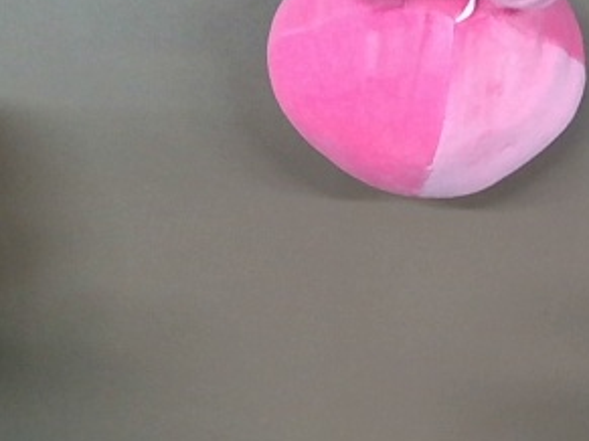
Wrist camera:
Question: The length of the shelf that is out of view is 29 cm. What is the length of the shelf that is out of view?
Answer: The shelf is 29 cm long.

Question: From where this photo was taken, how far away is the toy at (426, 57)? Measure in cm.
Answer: 39.3 cm, roughly.

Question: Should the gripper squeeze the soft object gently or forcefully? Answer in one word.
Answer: Gently

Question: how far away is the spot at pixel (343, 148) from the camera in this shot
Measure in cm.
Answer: Looks like 44.7 cm.

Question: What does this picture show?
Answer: A soft, rounded object in two shades of pink sits at the top right against a plain grey surface.

